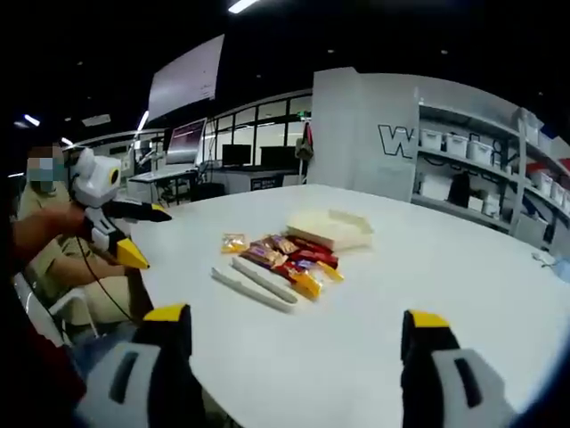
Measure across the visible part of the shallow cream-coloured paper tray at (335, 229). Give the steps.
True span ≈ 19.2 cm
Edges: (289, 218), (370, 239)
Apparent span = √((370 − 289)² + (239 − 218)²) = 84 px
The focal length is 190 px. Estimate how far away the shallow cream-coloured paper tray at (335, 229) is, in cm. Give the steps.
Depth = focal length × true span ÷ apparent span = 190 × 19.2 ÷ 84 = 43.4 cm
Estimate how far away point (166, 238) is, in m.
0.367
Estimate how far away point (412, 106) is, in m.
1.865
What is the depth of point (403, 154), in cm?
218.4
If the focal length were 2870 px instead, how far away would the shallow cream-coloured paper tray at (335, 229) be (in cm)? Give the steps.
Depth = focal length × true span ÷ apparent span = 2870 × 19.2 ÷ 84 = 656.0 cm
